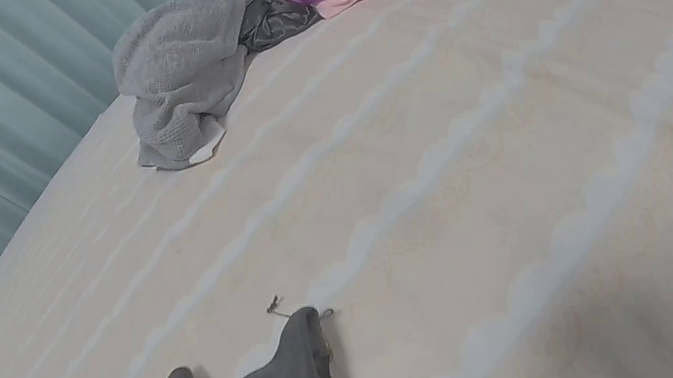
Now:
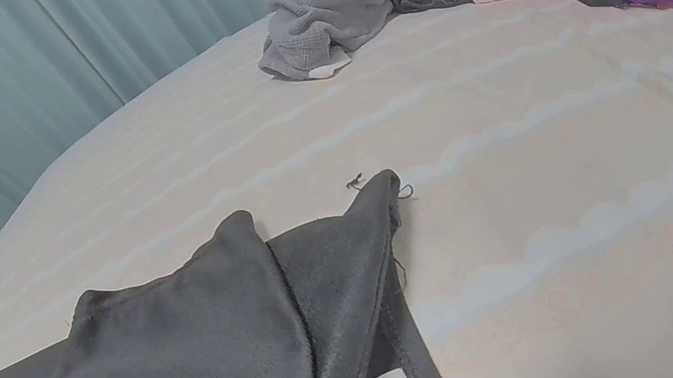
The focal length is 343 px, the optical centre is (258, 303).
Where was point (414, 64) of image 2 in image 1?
[288, 123]
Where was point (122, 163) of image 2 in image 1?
[45, 295]
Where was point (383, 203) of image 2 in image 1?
[307, 351]
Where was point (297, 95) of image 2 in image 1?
[186, 190]
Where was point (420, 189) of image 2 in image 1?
[340, 300]
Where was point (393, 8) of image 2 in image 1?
[248, 50]
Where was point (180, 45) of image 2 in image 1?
[58, 132]
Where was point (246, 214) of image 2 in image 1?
[185, 372]
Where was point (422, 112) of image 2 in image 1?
[313, 190]
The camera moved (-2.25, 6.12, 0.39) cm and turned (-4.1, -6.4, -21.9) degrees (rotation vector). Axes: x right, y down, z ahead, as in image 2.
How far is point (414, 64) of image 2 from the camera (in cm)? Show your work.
Match in image 1: (288, 123)
Lens distortion: too large to triangulate
Estimated depth ≈ 23.4 cm
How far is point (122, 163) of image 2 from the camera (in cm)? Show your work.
Match in image 1: (45, 295)
Lens distortion: too large to triangulate
Estimated depth ≈ 48.1 cm
